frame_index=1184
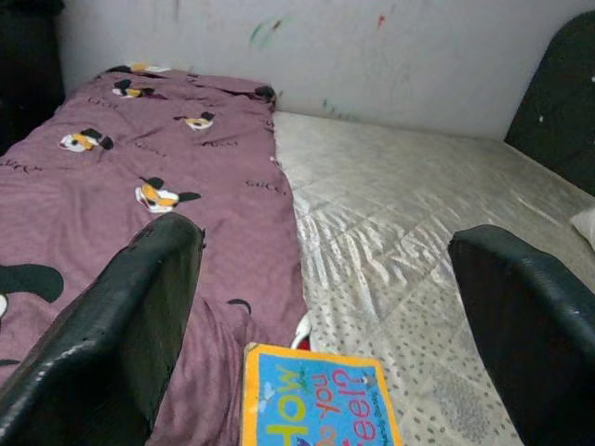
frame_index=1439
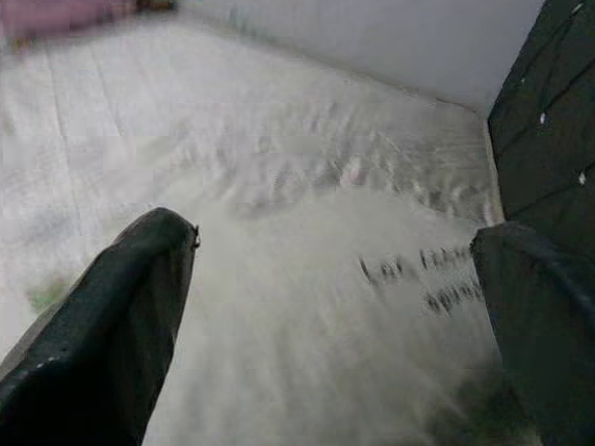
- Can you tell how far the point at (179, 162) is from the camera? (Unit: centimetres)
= 76.4
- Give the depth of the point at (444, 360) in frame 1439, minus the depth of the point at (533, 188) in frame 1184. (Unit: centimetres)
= -95.2
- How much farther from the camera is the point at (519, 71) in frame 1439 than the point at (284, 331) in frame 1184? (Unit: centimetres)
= 54.0
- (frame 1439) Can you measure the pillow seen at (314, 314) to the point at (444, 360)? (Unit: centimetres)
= 12.3
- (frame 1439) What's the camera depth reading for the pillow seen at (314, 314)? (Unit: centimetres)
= 33.5
